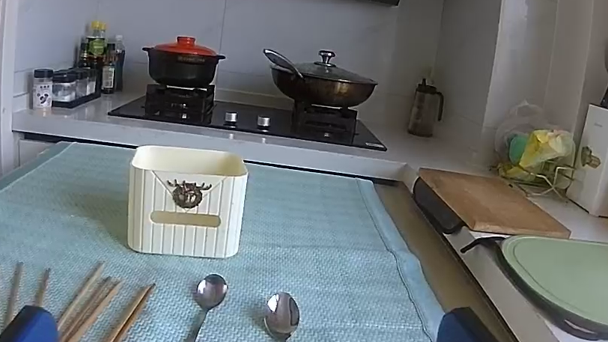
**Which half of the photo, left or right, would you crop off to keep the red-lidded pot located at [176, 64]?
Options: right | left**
right

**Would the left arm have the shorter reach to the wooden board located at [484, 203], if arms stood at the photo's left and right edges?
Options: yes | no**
no

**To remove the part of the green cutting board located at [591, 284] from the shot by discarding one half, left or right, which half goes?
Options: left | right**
right

